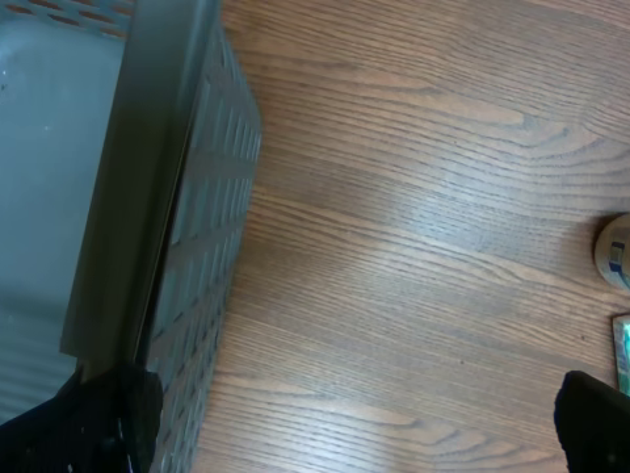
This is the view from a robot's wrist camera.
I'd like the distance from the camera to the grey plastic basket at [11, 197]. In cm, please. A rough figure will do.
~38 centimetres
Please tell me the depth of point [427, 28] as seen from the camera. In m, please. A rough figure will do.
~0.35 metres
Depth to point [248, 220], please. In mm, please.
~378 millimetres
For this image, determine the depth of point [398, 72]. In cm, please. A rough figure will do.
~35 centimetres
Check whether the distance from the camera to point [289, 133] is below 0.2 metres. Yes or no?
no
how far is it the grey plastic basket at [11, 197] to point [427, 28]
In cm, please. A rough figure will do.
~38 centimetres
